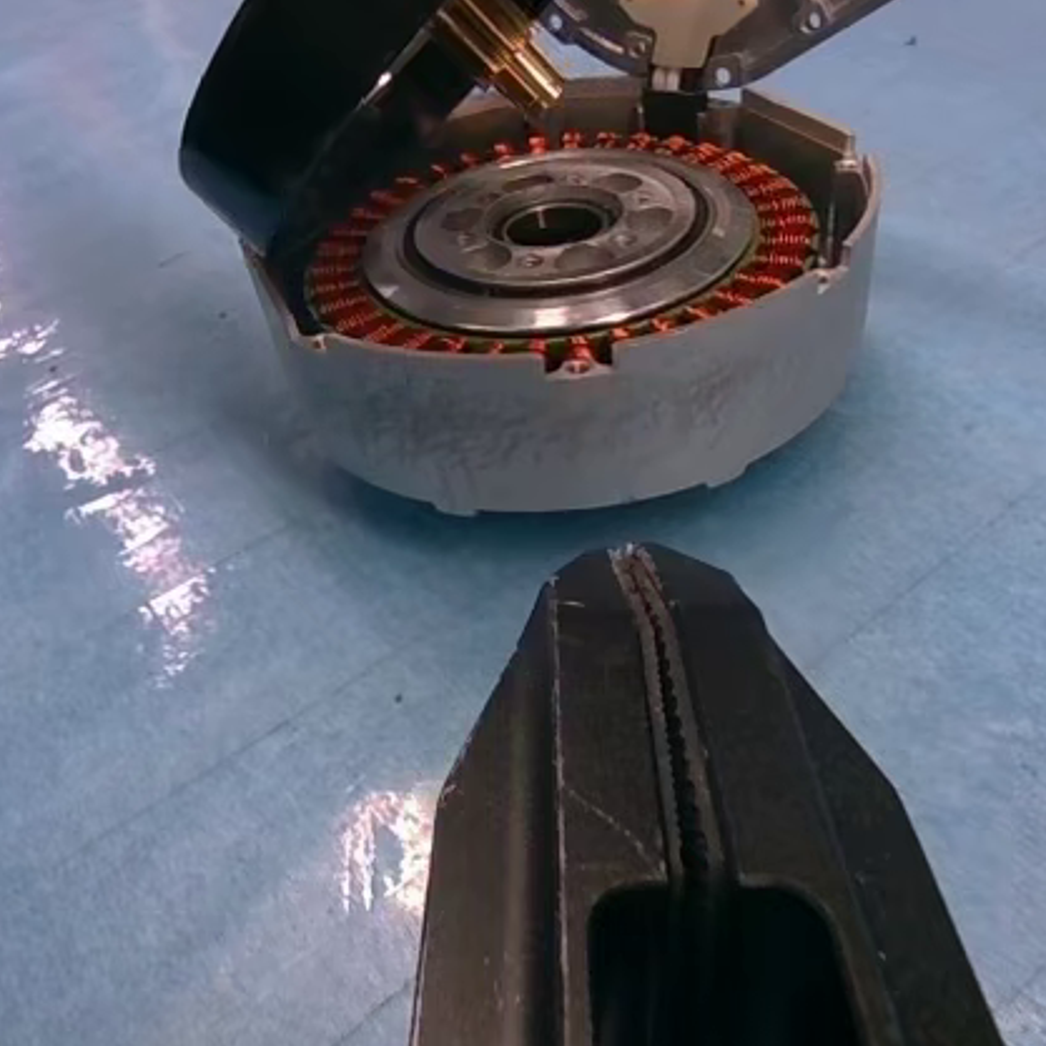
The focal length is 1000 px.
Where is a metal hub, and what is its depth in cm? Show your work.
Position in the image: (560, 242)
Edges: (365, 263), (757, 219)
Apparent span = √((757 − 365)² + (263 − 219)²) = 394 px
Actual span ≈ 6.2 cm
Depth = focal length × actual span ÷ apparent span = 1000 × 6.2 ÷ 394 = 15.7 cm
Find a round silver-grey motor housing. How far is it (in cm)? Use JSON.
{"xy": [460, 432], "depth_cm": 14.2}
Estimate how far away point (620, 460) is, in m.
0.143
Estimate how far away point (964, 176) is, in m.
0.232
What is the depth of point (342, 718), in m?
0.137
